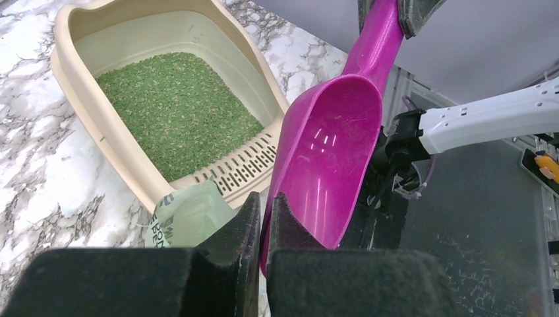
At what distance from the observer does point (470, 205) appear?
644mm

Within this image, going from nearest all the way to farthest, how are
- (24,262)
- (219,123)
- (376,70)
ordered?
(376,70) → (24,262) → (219,123)

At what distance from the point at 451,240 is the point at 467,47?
1.428ft

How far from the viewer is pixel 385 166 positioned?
55.6 centimetres

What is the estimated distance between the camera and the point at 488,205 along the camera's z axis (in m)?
0.660

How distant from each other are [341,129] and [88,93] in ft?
1.073

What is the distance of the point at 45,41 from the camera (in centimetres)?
49.8

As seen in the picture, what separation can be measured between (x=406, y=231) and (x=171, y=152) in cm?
46.5

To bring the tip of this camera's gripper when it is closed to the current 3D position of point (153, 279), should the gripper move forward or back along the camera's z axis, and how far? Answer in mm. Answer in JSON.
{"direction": "back", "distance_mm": 117}

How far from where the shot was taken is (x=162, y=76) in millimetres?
524

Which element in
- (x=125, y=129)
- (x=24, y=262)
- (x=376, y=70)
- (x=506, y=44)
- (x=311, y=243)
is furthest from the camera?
(x=506, y=44)

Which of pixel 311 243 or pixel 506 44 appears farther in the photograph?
pixel 506 44

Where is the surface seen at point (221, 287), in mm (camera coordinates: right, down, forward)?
(-10, 21, 49)

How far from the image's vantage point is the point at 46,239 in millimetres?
388

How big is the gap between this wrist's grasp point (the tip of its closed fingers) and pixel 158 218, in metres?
0.142

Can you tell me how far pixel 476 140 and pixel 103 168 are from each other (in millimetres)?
573

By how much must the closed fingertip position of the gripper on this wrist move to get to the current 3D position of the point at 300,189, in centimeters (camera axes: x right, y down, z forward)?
(1.9, -0.1, 3.2)

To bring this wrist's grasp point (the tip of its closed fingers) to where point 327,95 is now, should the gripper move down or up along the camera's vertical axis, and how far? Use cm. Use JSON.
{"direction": "up", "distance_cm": 5.7}

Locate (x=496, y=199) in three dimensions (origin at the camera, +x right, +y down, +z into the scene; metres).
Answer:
(0.511, 0.089, 0.675)

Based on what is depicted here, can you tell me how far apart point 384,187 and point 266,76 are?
320 millimetres

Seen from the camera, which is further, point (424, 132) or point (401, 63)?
point (401, 63)

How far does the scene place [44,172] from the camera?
418 millimetres

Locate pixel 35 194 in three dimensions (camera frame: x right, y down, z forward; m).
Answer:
(-0.352, 0.047, 0.404)

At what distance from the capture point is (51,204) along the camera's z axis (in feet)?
1.329

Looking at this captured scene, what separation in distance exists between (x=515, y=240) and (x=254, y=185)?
24.72 inches

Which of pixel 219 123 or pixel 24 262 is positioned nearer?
pixel 24 262

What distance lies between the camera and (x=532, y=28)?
57.2 centimetres
